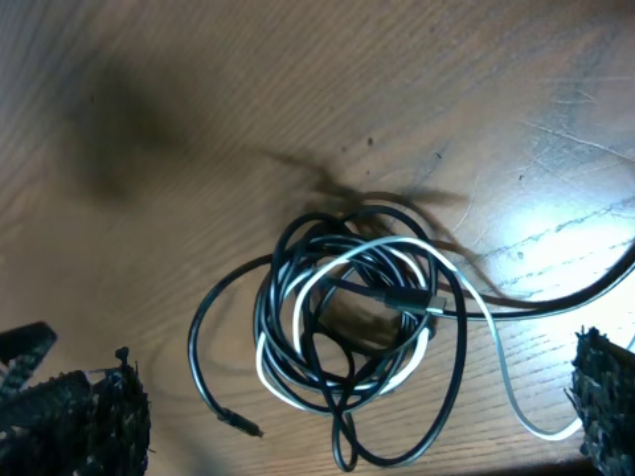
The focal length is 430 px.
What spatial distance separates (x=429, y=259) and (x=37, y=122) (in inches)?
13.47

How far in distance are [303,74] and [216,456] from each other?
398 millimetres

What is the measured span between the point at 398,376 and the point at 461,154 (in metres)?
0.133

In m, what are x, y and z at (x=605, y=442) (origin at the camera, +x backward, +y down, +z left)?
(-0.073, 0.036, -0.051)

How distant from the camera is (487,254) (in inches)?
8.66

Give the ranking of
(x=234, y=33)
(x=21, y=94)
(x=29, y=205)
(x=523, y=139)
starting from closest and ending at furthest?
(x=523, y=139), (x=234, y=33), (x=21, y=94), (x=29, y=205)

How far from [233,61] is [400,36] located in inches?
3.98

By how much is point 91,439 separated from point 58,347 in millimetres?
533

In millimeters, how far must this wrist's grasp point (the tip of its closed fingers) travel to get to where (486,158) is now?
149

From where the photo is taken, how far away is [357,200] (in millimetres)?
246

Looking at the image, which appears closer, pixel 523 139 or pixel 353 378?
pixel 523 139

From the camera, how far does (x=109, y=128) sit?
0.327 meters

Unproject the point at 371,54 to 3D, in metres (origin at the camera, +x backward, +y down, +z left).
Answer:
(-0.209, -0.090, -0.027)

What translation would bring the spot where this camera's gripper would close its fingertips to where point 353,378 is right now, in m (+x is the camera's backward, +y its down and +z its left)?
(-0.156, 0.048, -0.016)

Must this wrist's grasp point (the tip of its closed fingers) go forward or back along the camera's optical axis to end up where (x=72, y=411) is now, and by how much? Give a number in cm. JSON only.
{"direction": "back", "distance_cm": 1.9}

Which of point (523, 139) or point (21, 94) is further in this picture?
point (21, 94)

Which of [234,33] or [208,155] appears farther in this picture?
[208,155]

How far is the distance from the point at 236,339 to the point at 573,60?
29.7 centimetres

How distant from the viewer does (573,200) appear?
189mm

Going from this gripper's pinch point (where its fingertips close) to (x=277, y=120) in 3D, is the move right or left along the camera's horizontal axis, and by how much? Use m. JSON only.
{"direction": "left", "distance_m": 0.029}

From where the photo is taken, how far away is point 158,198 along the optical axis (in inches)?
13.06

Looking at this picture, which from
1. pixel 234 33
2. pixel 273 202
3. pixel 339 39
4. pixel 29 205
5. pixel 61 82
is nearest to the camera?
pixel 339 39

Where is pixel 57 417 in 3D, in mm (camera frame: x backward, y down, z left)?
(-73, 30, 43)

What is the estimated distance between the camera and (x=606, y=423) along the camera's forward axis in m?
0.072

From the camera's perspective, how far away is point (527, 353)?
0.231 m

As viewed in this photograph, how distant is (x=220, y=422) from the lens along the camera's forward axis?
42.2 cm

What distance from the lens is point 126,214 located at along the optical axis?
0.360 m
